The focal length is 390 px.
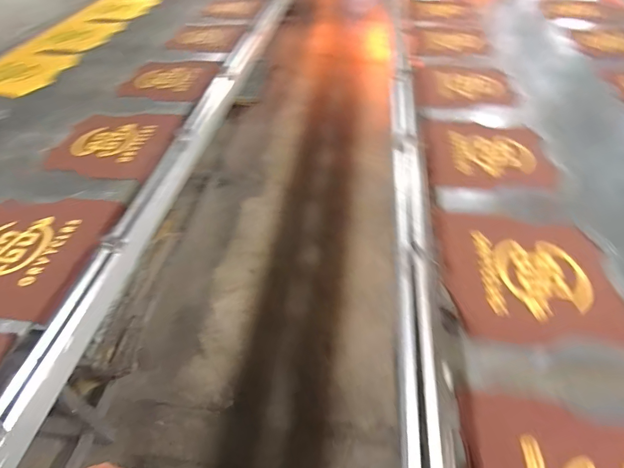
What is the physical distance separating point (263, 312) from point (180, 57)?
1146mm

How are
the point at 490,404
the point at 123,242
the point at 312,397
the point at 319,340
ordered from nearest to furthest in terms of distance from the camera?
1. the point at 490,404
2. the point at 123,242
3. the point at 312,397
4. the point at 319,340

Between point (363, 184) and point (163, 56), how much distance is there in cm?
116.1

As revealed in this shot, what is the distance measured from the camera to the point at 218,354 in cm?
153.2

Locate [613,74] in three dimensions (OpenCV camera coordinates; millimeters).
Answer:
(1272, -675, 1653)

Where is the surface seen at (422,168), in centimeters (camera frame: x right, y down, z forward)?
(33.3, -19.6, 118.1)

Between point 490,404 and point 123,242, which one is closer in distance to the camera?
point 490,404

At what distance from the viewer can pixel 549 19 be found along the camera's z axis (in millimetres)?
2025

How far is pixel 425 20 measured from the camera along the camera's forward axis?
212.0cm

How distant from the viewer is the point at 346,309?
1754 millimetres

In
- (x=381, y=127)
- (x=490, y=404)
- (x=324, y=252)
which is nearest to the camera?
(x=490, y=404)

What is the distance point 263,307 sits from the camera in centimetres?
170.1

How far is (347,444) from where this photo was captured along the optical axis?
1349mm

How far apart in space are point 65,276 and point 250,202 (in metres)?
1.284

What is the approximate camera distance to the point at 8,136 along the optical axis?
49.53 inches

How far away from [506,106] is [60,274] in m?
1.503

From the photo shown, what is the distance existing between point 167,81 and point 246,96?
108.6 centimetres

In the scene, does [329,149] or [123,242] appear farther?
[329,149]

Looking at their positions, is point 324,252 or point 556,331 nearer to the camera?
point 556,331

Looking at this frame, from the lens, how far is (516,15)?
2157mm

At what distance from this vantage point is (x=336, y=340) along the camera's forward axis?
165.5 centimetres

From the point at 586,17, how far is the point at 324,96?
4.934 ft

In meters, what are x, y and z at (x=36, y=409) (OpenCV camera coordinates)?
(-0.478, 0.305, 0.680)
